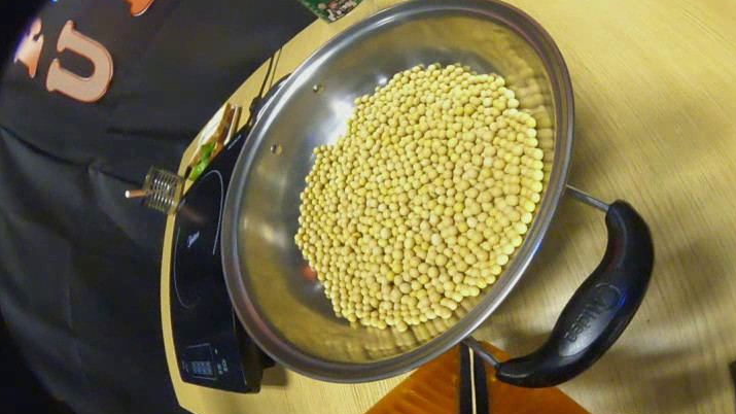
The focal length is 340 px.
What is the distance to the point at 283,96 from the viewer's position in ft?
0.880

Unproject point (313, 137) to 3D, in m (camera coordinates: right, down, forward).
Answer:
(-0.048, -0.066, 0.281)

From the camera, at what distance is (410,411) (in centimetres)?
8.4

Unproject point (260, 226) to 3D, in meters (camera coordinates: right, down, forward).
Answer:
(-0.088, 0.015, 0.266)

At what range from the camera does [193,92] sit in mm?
774

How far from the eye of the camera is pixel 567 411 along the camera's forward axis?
0.222ft

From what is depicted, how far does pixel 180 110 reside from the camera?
80.2cm

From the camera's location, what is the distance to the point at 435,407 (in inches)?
3.33

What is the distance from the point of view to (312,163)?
28.1cm

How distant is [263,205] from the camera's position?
273 mm

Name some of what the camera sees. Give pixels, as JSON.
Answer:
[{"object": "pot handle", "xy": [594, 306]}, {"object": "induction cooktop", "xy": [198, 280]}]
